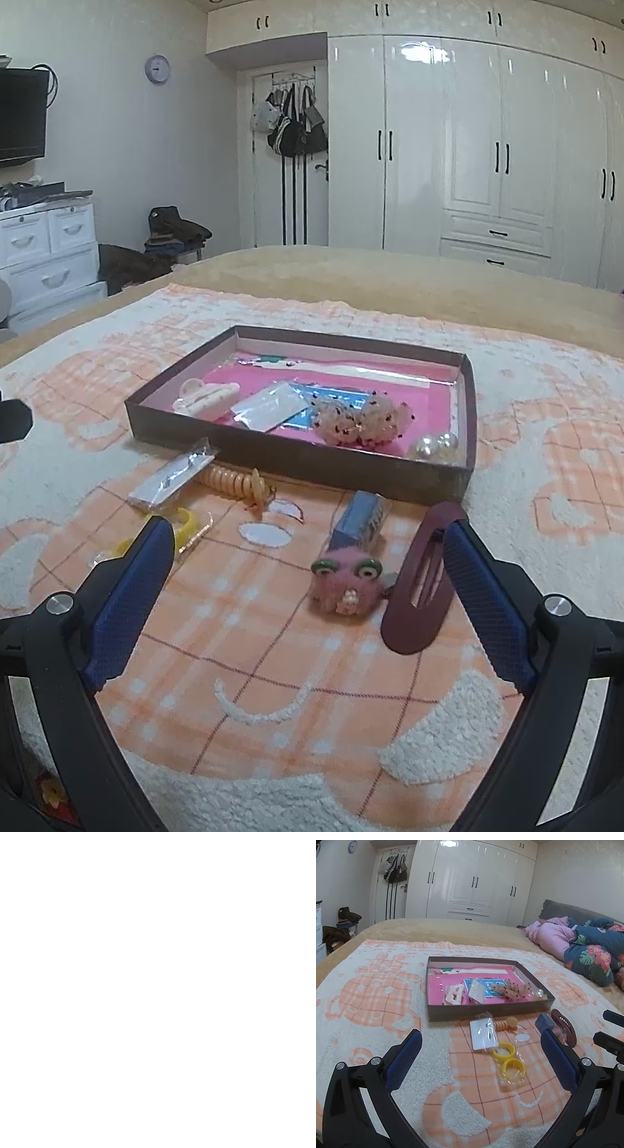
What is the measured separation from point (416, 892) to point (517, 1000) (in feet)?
8.632

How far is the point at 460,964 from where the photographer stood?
1.486 feet

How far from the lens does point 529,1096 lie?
153 millimetres

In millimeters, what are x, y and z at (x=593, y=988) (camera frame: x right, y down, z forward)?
(612, -27, 536)

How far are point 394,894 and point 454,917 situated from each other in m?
1.486

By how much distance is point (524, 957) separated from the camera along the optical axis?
664mm

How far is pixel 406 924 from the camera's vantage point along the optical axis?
1066 mm

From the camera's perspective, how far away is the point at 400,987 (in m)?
0.324

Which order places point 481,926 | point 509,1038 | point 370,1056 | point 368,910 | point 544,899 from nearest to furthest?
point 370,1056
point 509,1038
point 481,926
point 544,899
point 368,910

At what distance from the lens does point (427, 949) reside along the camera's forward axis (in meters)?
0.560

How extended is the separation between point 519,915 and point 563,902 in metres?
1.101

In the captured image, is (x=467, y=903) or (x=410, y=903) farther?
(x=467, y=903)

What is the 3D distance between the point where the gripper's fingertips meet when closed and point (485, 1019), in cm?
12.1

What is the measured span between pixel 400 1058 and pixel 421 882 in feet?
9.133

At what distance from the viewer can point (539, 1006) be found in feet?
1.034

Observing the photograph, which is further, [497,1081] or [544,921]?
[544,921]

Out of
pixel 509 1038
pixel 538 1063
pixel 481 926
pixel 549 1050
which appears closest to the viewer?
pixel 549 1050

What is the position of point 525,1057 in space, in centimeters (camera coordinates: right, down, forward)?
(9.1, 10.6, 21.5)

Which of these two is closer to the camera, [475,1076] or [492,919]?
[475,1076]

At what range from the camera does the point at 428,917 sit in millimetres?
2299

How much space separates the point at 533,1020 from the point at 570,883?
2468 mm

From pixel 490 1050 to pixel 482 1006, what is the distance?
0.084 metres

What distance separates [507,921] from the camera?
2.652 metres

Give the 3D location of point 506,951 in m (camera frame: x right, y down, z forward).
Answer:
(0.181, -0.209, 0.689)

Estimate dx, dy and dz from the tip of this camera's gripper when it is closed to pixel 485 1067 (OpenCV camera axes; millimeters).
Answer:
(11, 76, 64)

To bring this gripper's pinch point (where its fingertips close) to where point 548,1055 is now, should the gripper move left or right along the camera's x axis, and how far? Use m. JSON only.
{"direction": "right", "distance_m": 0.047}

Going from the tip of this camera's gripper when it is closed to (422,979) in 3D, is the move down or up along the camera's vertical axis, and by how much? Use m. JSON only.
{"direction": "up", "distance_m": 0.070}
